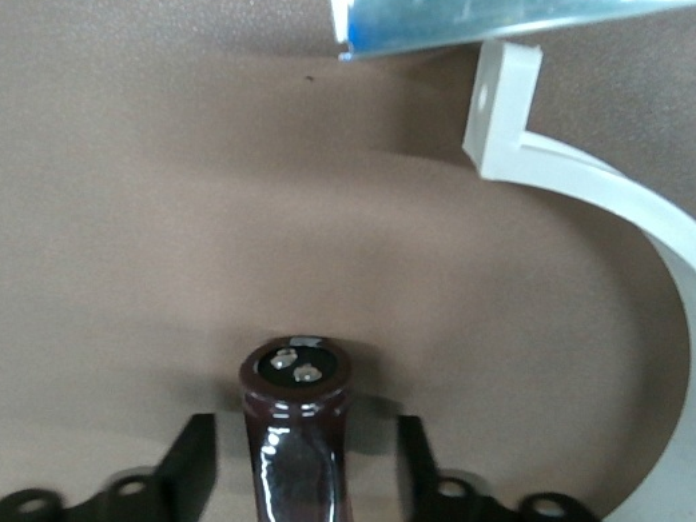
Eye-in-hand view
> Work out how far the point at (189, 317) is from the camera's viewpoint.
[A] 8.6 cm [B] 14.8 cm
[B] 14.8 cm
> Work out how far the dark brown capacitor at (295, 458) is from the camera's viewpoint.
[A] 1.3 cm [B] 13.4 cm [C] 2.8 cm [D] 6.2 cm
[B] 13.4 cm
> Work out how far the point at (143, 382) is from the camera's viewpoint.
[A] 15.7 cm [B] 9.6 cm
[A] 15.7 cm
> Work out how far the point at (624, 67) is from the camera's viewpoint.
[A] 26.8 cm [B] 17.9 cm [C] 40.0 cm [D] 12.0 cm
[D] 12.0 cm
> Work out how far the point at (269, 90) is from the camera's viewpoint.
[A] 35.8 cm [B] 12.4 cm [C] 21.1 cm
[B] 12.4 cm
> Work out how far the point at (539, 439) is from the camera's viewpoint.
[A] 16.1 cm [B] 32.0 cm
[A] 16.1 cm
